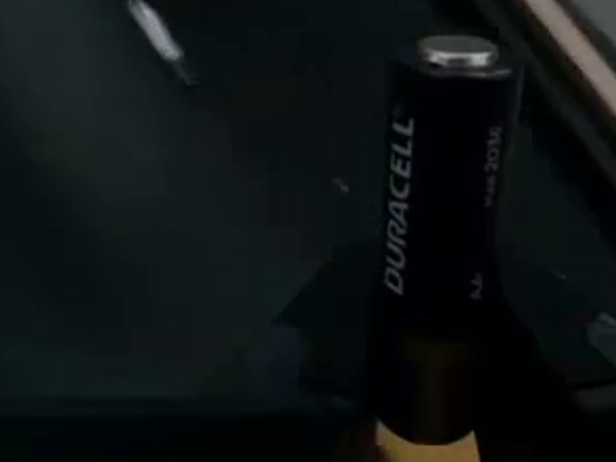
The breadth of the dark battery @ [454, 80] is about 0.013 m.
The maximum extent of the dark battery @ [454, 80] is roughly 0.048 m.
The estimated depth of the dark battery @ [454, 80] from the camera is 0.070 m.
